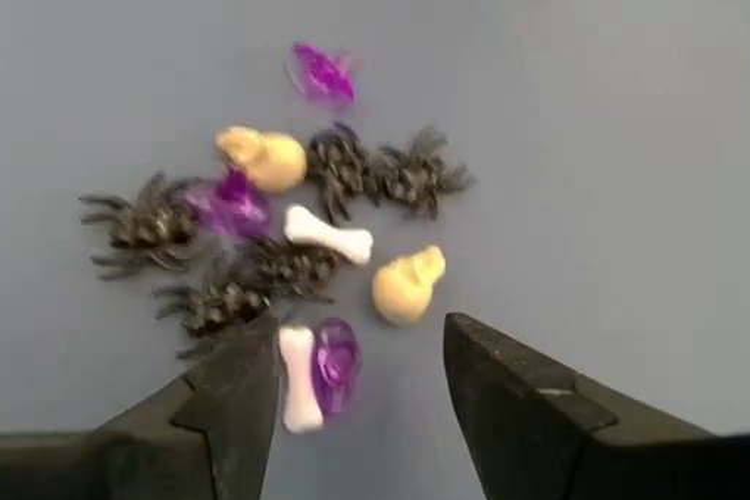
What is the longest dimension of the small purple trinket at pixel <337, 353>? 2.4 cm
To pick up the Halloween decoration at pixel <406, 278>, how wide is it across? 2.1 cm
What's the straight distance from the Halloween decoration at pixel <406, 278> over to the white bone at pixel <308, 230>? 2.9 cm
